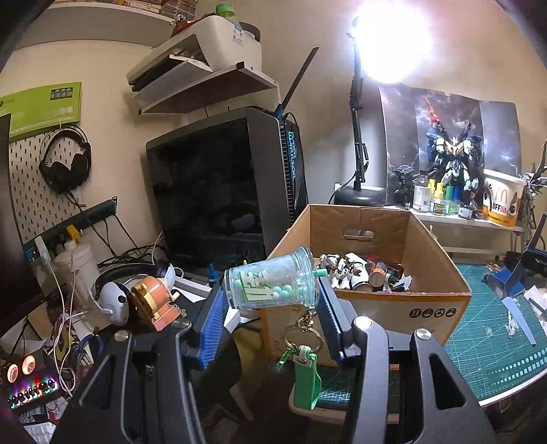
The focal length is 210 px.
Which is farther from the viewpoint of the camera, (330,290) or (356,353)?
(330,290)

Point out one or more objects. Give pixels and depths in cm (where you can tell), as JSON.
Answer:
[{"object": "open cardboard box", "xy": [403, 307], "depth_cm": 18.6}, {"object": "clear toy cup keychain", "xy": [273, 283]}, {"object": "black computer tower", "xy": [218, 191], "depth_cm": 55.0}, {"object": "white printer", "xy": [218, 44]}]

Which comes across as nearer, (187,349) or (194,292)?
(187,349)

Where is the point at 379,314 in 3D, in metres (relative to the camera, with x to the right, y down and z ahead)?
(0.117, 0.094, 0.199)

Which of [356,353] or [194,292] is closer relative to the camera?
[356,353]

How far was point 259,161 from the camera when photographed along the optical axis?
1.555 feet

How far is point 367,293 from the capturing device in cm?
19.6

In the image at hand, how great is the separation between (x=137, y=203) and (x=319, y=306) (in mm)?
825

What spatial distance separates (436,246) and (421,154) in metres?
0.402

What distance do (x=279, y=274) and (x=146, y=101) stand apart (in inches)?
27.76

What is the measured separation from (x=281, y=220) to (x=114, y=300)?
0.431 m

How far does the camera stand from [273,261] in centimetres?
11.3

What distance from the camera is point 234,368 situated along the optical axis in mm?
317

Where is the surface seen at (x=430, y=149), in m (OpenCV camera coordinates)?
(0.475, -0.241, 0.476)

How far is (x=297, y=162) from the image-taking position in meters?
0.545

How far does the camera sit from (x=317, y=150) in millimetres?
664

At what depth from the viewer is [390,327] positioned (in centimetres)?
20.0

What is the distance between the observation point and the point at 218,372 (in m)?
0.293
